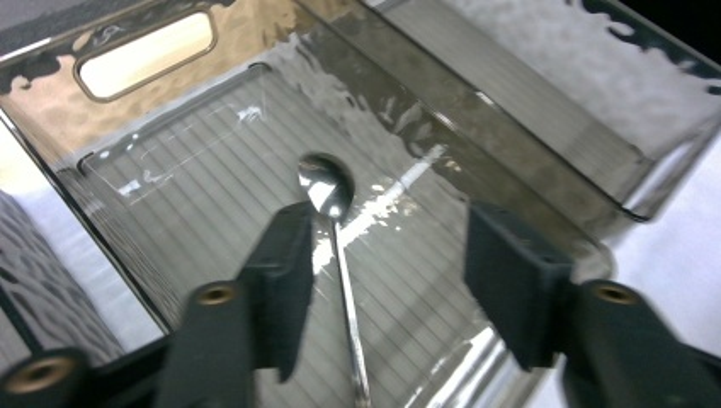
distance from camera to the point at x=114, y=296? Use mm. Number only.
200
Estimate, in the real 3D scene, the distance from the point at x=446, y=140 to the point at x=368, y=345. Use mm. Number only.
120
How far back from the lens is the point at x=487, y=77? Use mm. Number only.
313
